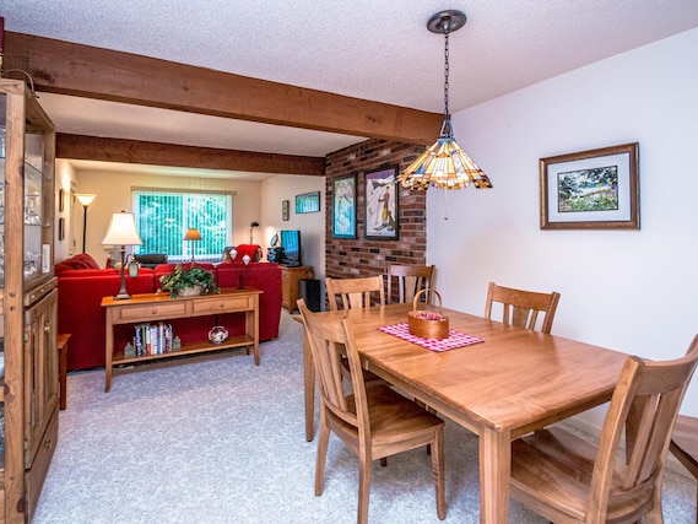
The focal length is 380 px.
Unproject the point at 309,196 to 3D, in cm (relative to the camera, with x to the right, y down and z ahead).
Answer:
(-62, -102, 596)

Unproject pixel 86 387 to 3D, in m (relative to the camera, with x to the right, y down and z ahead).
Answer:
(-2.07, 0.99, 2.96)

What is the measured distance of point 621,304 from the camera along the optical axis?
2.34 meters

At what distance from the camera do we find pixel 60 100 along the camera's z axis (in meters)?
3.03

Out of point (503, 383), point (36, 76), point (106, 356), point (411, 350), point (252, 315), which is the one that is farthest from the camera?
point (252, 315)

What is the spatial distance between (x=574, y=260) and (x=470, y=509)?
1.67 metres

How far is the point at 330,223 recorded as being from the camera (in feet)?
16.9

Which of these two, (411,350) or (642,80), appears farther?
(642,80)

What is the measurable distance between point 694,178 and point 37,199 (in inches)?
133

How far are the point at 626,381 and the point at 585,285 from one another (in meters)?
1.74

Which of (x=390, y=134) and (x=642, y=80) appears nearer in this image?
(x=642, y=80)

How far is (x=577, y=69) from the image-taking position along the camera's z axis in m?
2.48

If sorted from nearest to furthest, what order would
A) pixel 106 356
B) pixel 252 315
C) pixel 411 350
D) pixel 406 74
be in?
pixel 411 350 < pixel 406 74 < pixel 106 356 < pixel 252 315

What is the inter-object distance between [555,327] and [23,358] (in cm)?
299

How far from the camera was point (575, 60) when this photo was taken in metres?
2.36

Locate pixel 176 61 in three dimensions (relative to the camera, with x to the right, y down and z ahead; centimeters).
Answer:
(-106, -122, 230)

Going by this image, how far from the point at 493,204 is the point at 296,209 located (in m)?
3.99

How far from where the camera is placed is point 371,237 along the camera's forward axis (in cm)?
429

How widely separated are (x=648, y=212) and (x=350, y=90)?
2.02 meters

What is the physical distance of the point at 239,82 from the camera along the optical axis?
8.27ft

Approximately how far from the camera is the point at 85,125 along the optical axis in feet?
12.3

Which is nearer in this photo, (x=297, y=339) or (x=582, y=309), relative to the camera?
(x=582, y=309)

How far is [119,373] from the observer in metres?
3.22
